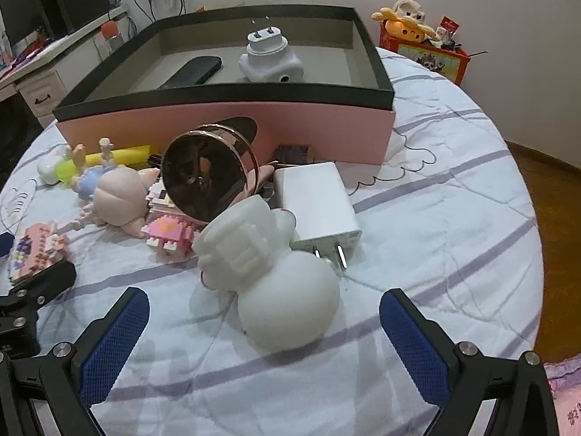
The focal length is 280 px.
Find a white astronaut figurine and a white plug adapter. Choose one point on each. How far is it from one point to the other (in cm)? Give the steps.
White astronaut figurine: pixel (288, 292), depth ≈ 10.3 cm
White plug adapter: pixel (311, 191), depth ≈ 15.1 cm
Difference in the image plane ≈ 4.6 cm
Depth difference = 15.1 - 10.3 = 4.8 cm
Straight-line distance = sqrt(difference in the image plane^2 + depth difference^2) = sqrt(4.6^2 + 4.8^2) = 6.6 cm
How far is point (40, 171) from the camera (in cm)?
20.6
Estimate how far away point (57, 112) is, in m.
0.189
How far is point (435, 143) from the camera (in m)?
0.191
